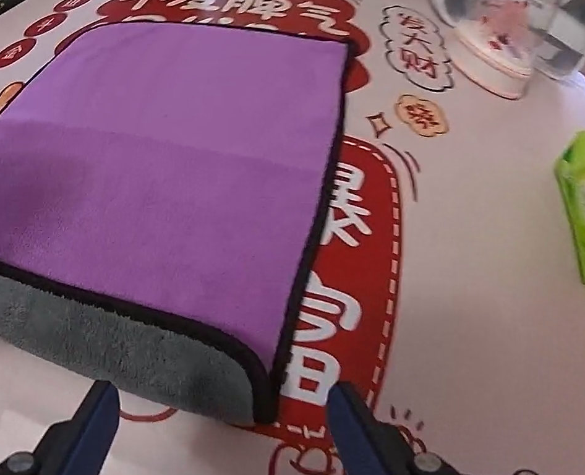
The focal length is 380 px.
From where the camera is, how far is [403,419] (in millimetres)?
178

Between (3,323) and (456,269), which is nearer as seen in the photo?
(3,323)

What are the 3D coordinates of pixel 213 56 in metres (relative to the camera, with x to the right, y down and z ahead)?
(-0.064, -0.165, 0.310)

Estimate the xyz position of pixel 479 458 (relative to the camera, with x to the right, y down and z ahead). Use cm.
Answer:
(11.4, 11.9, 17.1)

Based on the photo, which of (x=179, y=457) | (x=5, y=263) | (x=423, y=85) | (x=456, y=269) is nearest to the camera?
(x=179, y=457)

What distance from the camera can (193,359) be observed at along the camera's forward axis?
0.161 meters

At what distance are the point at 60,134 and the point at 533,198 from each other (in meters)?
0.392

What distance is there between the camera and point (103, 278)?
7.43 inches

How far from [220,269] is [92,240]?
0.079 metres

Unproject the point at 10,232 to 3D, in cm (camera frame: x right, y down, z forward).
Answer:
(-17.8, -0.9, 19.4)

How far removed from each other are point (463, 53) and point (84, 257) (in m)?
0.423

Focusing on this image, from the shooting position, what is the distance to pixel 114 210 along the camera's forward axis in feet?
0.697

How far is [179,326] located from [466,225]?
20.6cm

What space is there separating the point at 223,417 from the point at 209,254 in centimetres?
8.9

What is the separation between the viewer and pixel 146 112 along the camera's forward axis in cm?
26.0

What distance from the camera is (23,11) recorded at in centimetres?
38.2

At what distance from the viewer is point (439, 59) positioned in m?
0.385

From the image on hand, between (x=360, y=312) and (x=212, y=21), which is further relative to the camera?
(x=212, y=21)

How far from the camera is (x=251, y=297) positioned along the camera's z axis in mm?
197

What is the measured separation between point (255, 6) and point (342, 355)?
0.397 metres

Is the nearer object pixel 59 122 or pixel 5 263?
pixel 5 263

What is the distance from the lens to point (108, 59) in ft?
0.978

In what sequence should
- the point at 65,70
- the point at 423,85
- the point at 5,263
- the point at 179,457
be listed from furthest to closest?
the point at 423,85 → the point at 65,70 → the point at 5,263 → the point at 179,457
